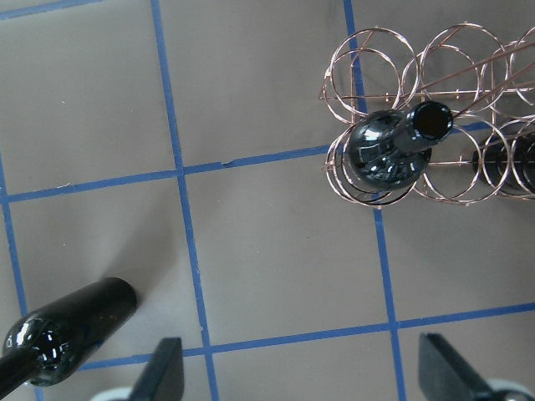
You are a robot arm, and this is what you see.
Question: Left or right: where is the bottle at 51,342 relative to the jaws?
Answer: The answer is left.

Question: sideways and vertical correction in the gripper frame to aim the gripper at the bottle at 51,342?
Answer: The gripper should go 21.1 centimeters to the left and 8.8 centimeters down.

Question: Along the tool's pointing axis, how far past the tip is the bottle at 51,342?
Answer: About 18.4 centimeters along the axis.

